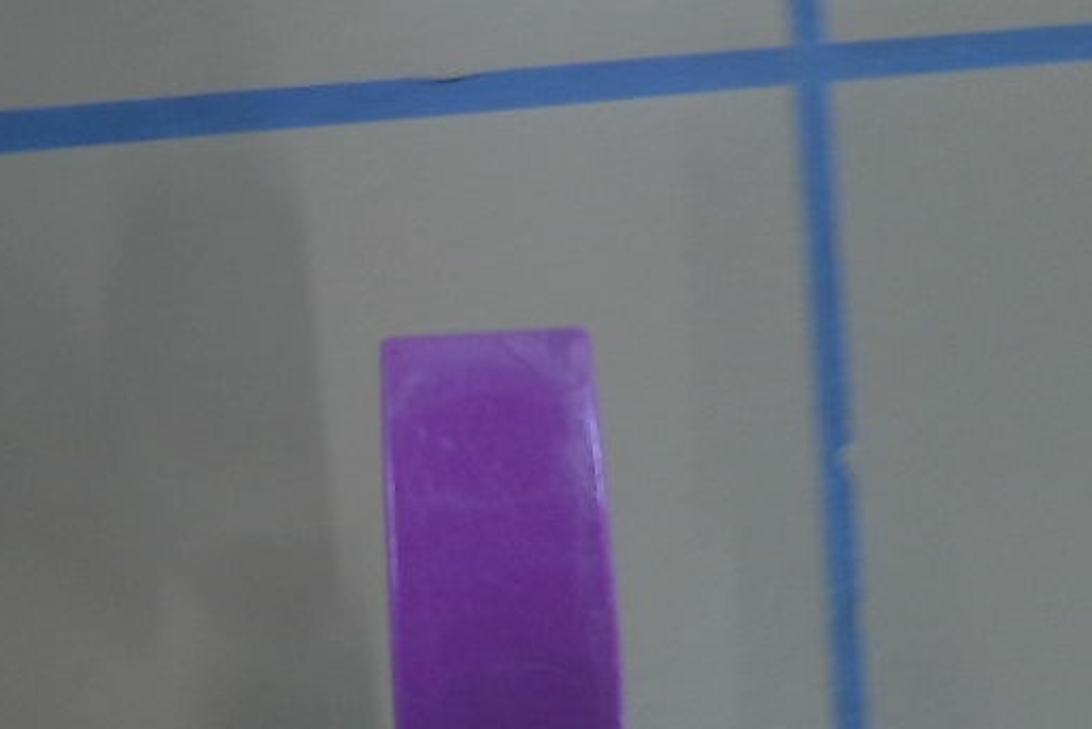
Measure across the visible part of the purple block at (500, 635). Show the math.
Real span ~ 3.4 cm
Opposite edges: (394, 640), (617, 630)
Span in the image = sqrt((617 - 394)**2 + (640 - 630)**2) = 223 px
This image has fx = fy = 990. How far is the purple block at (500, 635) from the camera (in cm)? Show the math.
Distance = focal length * real span / span in the image = 990 * 3.4 / 223 = 15.1 cm
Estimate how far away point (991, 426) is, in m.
0.267
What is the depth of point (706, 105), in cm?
25.5
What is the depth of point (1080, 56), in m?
0.266
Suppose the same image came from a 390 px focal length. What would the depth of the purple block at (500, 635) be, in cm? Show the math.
Distance = focal length * real span / span in the image = 390 * 3.4 / 223 = 5.9 cm
